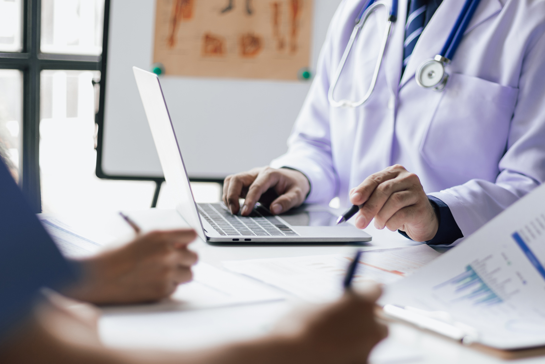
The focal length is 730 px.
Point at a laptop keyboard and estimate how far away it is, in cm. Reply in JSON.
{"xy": [242, 222], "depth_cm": 103.4}
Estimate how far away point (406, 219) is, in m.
0.930
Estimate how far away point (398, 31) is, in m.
1.254
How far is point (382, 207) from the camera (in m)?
0.920
